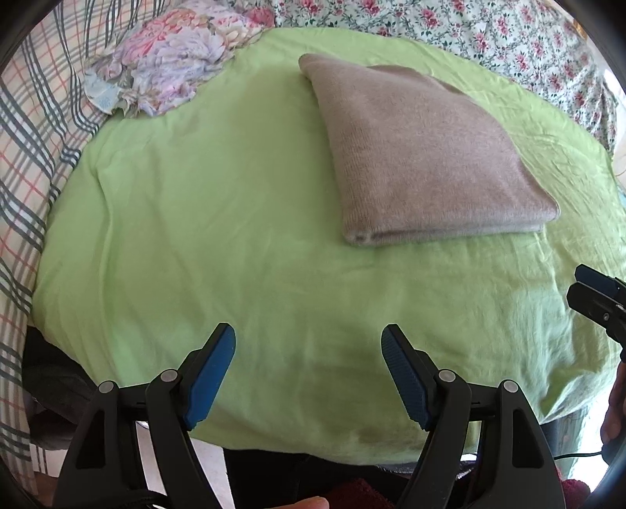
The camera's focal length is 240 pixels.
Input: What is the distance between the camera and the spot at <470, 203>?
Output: 14.7 cm.
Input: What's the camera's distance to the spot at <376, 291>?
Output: 15.1 cm.
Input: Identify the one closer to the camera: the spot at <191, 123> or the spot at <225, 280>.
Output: The spot at <225, 280>.
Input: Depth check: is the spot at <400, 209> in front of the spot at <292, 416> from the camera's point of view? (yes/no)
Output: No.
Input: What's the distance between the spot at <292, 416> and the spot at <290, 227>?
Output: 12.3 cm.
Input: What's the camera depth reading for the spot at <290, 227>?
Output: 16.9 cm.
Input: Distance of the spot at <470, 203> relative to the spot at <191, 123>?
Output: 31.7 cm.
